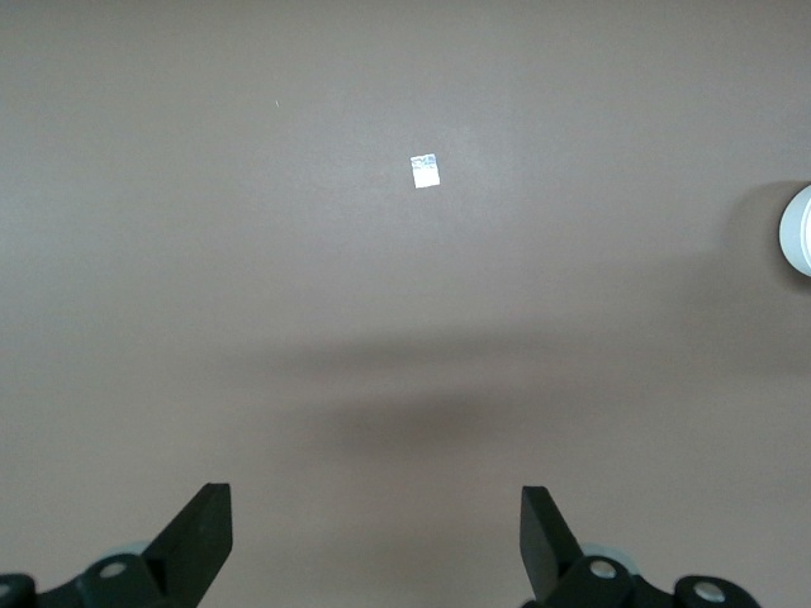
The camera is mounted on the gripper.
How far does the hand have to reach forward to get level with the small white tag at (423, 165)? In the pointing direction, the distance still to close between the jaws and the small white tag at (423, 165) is 13.4 inches.
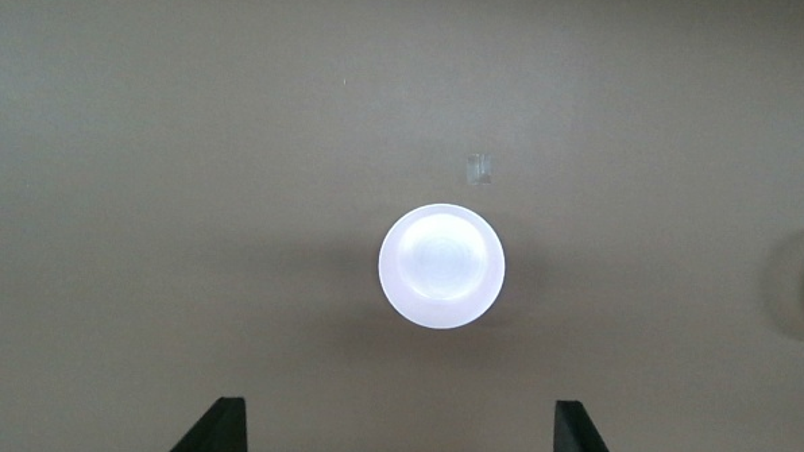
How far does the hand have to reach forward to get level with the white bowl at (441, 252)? In the pointing direction, the distance still to close between the jaws and the white bowl at (441, 252) is 14.7 inches.
